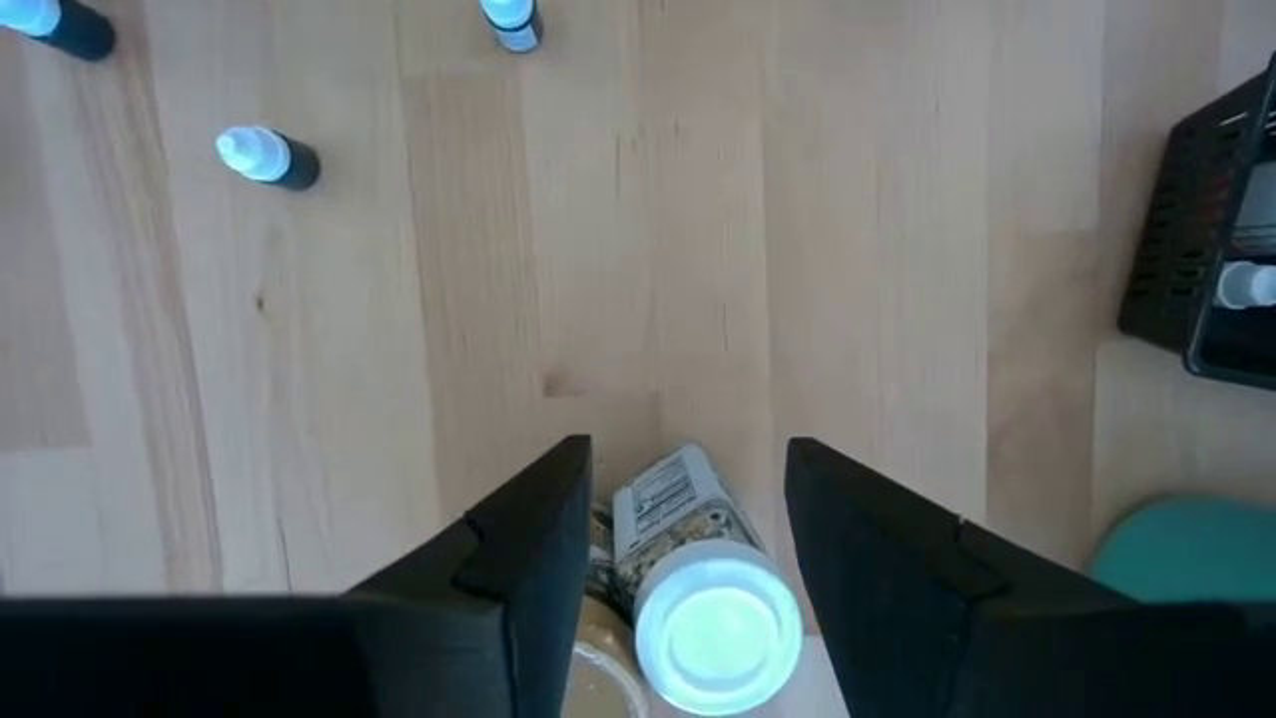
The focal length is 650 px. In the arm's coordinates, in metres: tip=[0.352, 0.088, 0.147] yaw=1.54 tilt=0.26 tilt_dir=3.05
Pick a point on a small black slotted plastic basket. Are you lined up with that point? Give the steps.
Small black slotted plastic basket: at (1221, 146)
Spot straight below the gripper: (655, 361)
Offset right in the picture ~ 0.202 m
Offset up in the picture ~ 0.081 m
Picture right, in the arm's axes = (cos(yaw), sin(yaw)) = (cos(1.54), sin(1.54)) = (0.031, 1.000)
Picture up, in the arm's axes = (-sin(yaw), cos(yaw)) = (-1.000, 0.031)
Move = offset right * picture right + offset up * picture up = 0.202 * (0.031, 1.000) + 0.081 * (-1.000, 0.031) = (-0.075, 0.205) m
New position = tip + move = (0.352, 0.088) + (-0.075, 0.205) = (0.277, 0.293) m
Distance to move = sqrt((-0.075)**2 + 0.205**2) = 0.218 m
Lined up (within 0.02 m)? 0.218 >= 0.02, so no
